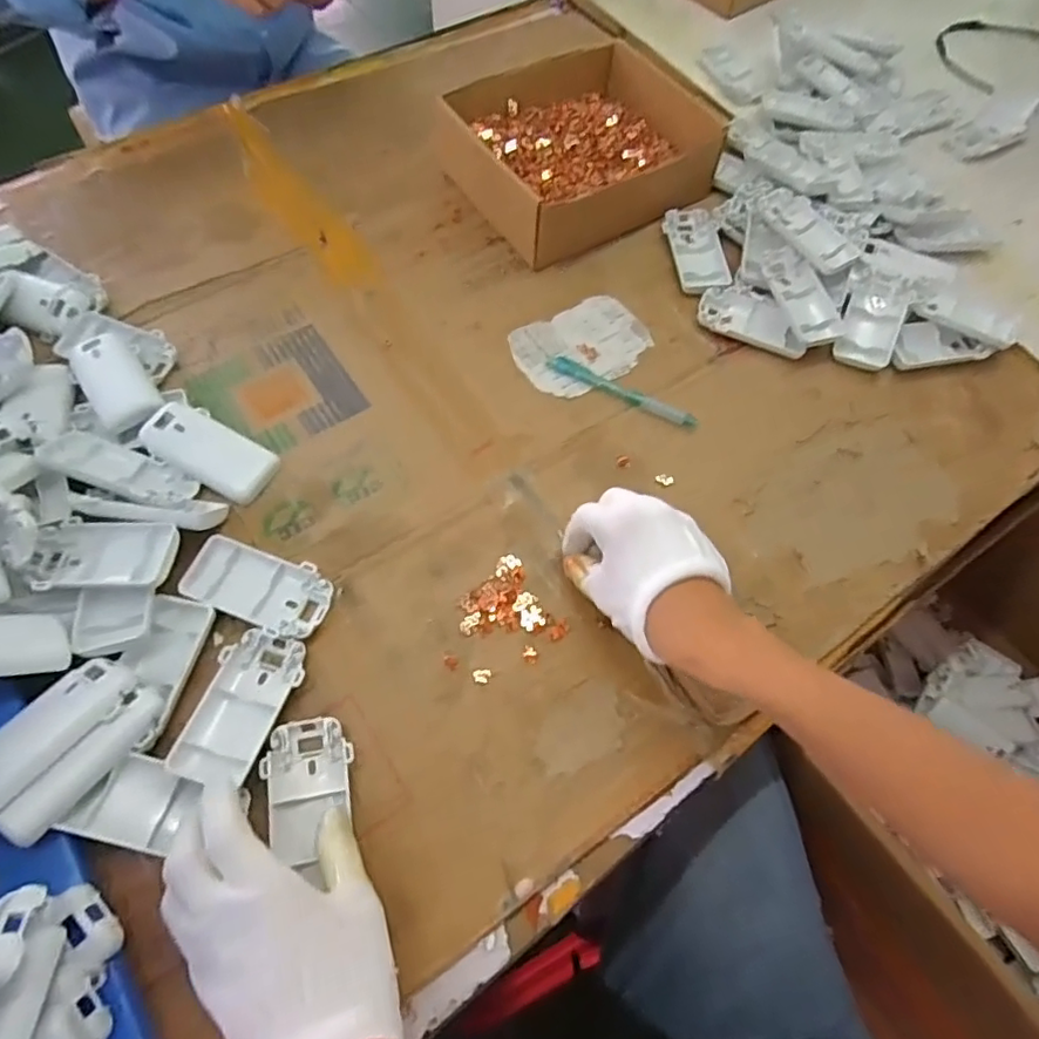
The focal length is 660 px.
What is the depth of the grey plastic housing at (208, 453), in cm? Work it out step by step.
Opposite edges: (151, 417), (267, 485)
True size parallel to the image plane ≈ 9.9 cm
Size in pixels = √((267 - 151)² + (485 - 417)²) = 134 px
Distance from the camera = focal length · true size / size in pixels = 660 · 9.9 / 134 = 48.8 cm
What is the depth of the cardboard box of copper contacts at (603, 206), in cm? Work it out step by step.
Opposite edges: (464, 196), (691, 93)
True size parallel to the image plane ≈ 24.0 cm
Size in pixels = √((691 - 464)² + (196 - 93)²) = 249 px
Distance from the camera = focal length · true size / size in pixels = 660 · 24.0 / 249 = 63.6 cm
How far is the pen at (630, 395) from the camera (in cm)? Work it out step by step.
Opposite edges: (548, 359), (696, 424)
True size parallel to the image plane ≈ 13.2 cm
Size in pixels = √((696 - 548)² + (424 - 359)²) = 162 px
Distance from the camera = focal length · true size / size in pixels = 660 · 13.2 / 162 = 53.8 cm
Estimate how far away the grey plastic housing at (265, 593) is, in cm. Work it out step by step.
Opposite edges: (193, 559), (327, 614)
True size parallel to the image plane ≈ 9.8 cm
Size in pixels = √((327 - 193)² + (614 - 559)²) = 145 px
Distance from the camera = focal length · true size / size in pixels = 660 · 9.8 / 145 = 44.6 cm
